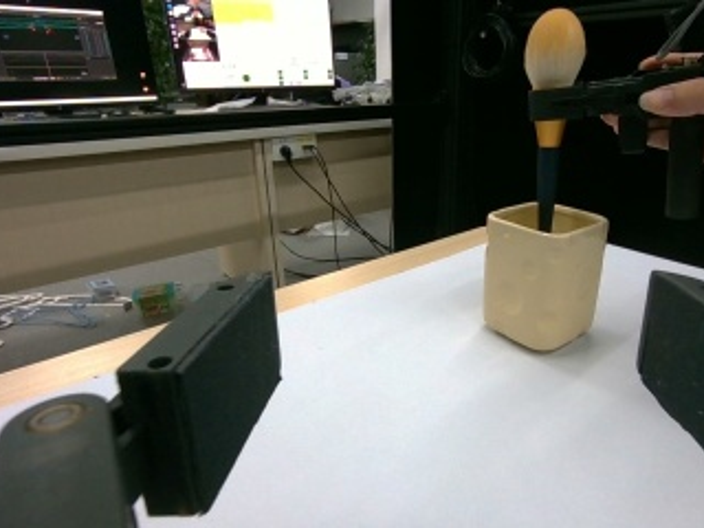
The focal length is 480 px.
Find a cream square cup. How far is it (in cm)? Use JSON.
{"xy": [544, 267], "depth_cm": 37.8}
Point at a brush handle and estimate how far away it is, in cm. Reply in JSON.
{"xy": [546, 159], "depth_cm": 37.7}
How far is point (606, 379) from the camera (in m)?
0.377
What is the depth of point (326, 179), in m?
1.761
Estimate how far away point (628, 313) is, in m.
0.479
